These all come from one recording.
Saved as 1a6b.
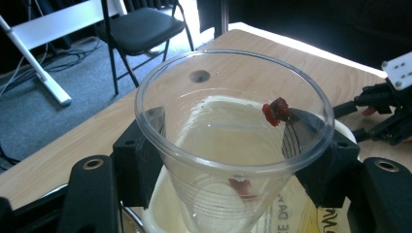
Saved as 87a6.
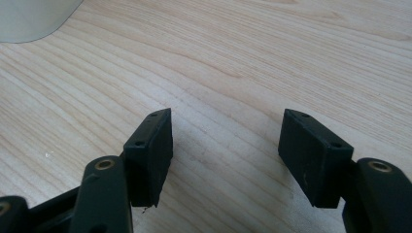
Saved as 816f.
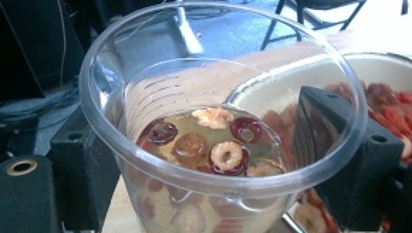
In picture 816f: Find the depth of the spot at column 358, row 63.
around 22.1 centimetres
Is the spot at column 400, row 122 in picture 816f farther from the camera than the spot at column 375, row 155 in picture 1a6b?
nope
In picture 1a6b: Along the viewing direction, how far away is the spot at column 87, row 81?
around 157.2 centimetres
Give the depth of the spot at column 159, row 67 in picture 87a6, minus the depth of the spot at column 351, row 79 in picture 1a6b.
-32.3 centimetres
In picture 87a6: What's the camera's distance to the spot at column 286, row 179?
around 10.2 centimetres
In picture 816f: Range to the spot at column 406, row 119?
around 16.4 centimetres
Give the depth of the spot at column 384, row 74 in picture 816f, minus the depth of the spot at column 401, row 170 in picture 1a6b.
14.9 centimetres
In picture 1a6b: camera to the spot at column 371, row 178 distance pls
around 6.2 centimetres
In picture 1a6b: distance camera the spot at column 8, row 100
around 148.6 centimetres
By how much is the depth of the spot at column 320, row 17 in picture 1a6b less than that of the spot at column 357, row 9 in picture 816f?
34.9 centimetres
